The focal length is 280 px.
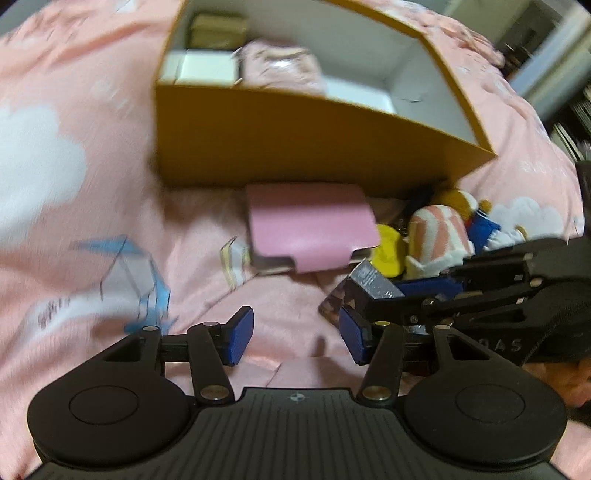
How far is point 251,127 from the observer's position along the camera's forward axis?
0.483ft

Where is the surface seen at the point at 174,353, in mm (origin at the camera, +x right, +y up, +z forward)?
(-44, -38, 87)

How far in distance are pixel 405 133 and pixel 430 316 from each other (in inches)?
4.78

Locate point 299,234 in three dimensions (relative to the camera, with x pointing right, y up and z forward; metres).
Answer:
(0.002, 0.010, 0.205)

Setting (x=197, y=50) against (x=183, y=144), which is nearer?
(x=183, y=144)

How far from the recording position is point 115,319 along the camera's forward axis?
123 millimetres

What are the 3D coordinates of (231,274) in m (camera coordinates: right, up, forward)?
(-0.047, -0.019, 0.193)

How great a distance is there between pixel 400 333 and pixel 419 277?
13.4cm

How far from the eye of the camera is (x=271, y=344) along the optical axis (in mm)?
184

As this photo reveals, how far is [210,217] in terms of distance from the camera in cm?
20.4

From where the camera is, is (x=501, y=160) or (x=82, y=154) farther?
(x=501, y=160)

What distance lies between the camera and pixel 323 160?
0.633 feet

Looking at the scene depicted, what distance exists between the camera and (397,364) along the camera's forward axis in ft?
0.238

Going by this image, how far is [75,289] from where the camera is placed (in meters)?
0.101

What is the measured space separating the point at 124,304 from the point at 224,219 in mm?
101

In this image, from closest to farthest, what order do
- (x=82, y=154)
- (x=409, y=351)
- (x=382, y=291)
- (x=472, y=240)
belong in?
(x=409, y=351) → (x=82, y=154) → (x=382, y=291) → (x=472, y=240)

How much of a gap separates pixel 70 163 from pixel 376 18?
34.3cm

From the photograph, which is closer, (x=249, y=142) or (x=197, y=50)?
(x=249, y=142)

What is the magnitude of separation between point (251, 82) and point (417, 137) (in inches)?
6.38

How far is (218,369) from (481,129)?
1.023 ft

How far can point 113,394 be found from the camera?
0.049 metres

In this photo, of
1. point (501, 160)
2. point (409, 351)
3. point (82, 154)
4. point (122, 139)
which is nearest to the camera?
point (409, 351)

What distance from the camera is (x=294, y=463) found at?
0.131ft
